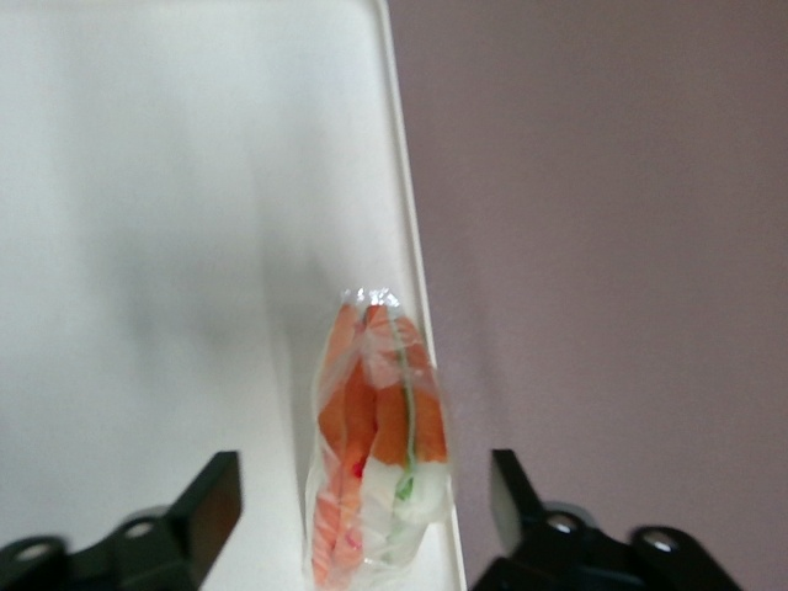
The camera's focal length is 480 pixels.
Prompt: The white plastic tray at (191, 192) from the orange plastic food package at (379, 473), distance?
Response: approx. 0.179 m

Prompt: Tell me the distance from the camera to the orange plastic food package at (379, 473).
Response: approx. 0.168 m

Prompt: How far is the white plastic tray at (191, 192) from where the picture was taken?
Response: approx. 0.253 m

